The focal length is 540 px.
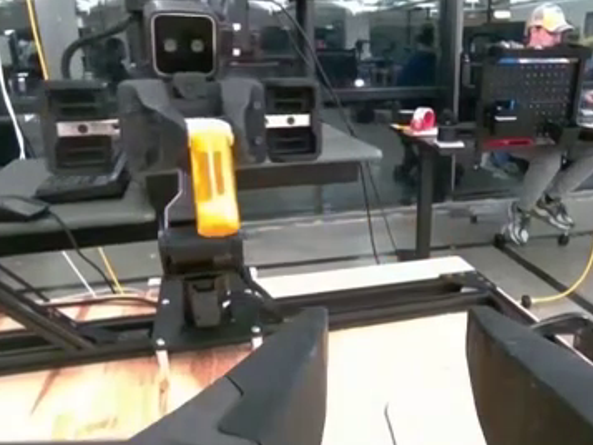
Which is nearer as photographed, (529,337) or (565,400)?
(565,400)

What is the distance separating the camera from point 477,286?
0.720m

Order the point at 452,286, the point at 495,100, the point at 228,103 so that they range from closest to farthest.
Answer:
the point at 228,103
the point at 452,286
the point at 495,100

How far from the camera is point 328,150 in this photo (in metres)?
1.088

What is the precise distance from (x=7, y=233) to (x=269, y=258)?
7.030ft

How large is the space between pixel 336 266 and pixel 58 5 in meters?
2.276

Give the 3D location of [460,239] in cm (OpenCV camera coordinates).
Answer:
(101.3, 10.7, 322.4)

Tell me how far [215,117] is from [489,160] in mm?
2678

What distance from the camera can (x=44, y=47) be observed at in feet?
11.313

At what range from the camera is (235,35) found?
389 millimetres

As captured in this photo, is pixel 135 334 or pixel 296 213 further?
pixel 296 213

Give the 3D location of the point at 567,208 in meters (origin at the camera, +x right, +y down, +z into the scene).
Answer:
(1.812, -0.096, 3.433)

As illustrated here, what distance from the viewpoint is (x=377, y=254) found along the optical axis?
3011 millimetres

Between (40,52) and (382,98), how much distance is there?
2080 mm

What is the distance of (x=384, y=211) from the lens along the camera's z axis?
141.94 inches

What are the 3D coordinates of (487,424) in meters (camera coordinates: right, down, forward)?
(0.033, 0.035, 0.089)

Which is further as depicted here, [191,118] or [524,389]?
[191,118]

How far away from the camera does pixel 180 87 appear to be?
36.3 centimetres

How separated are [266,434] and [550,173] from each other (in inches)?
124.85

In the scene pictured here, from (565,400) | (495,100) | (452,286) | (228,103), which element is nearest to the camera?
(565,400)

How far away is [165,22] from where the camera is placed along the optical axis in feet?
1.183

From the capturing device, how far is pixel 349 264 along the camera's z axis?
2912 mm

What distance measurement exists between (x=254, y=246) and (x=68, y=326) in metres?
2.552
